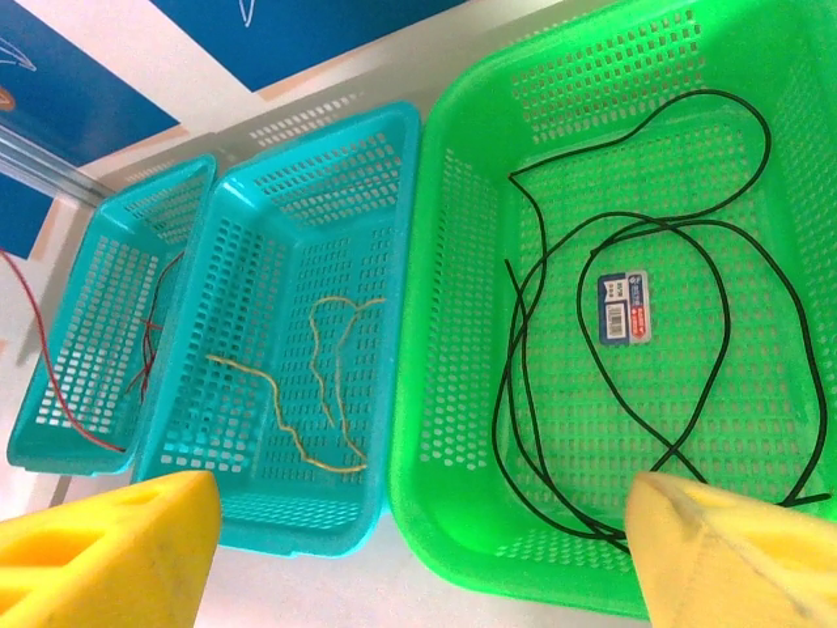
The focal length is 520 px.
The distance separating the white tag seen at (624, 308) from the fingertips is 12.3 inches.
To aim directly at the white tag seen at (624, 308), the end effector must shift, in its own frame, down.
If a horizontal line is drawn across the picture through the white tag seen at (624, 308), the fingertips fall below it.
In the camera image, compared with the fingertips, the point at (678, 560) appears lower.
